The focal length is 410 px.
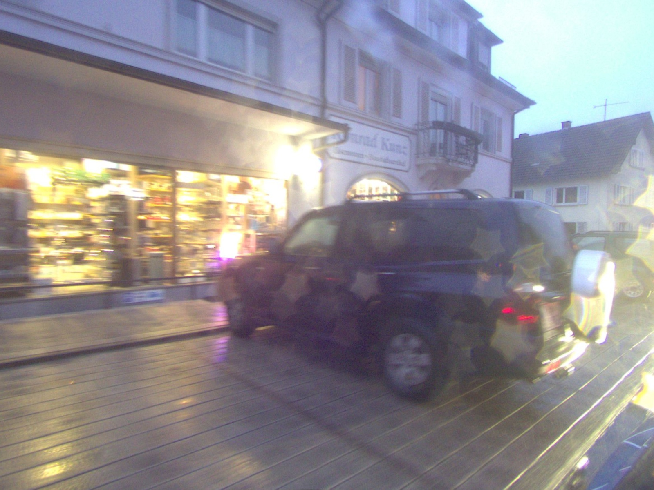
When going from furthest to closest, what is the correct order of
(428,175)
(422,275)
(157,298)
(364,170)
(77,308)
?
(428,175) → (364,170) → (157,298) → (77,308) → (422,275)

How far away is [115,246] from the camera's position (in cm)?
751

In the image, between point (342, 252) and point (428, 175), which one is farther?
point (428, 175)

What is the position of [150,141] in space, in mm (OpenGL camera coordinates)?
(-3199, 1806, -7215)

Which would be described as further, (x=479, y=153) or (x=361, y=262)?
(x=479, y=153)

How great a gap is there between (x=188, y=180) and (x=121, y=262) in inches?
76.4

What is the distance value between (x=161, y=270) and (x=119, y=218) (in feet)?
4.02

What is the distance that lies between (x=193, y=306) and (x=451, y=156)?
1105cm

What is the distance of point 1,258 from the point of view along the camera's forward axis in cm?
610

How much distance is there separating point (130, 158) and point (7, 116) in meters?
1.78

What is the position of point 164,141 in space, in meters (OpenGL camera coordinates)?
(-3.02, 1.84, -7.38)

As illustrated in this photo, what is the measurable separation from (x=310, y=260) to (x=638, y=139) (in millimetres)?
32369

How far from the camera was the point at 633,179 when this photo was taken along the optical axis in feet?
96.1

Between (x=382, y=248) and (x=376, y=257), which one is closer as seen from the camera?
(x=376, y=257)

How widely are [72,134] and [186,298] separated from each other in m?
3.31

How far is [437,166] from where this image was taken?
13.1 meters

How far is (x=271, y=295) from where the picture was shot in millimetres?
5106

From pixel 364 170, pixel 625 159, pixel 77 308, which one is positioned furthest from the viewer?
pixel 625 159

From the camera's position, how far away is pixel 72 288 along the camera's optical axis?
6.57 meters

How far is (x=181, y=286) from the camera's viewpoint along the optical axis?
7.61 metres

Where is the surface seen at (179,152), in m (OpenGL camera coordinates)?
(-2.82, 1.69, -7.63)

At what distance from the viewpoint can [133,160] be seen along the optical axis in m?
7.03

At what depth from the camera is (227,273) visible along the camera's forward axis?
19.0 ft
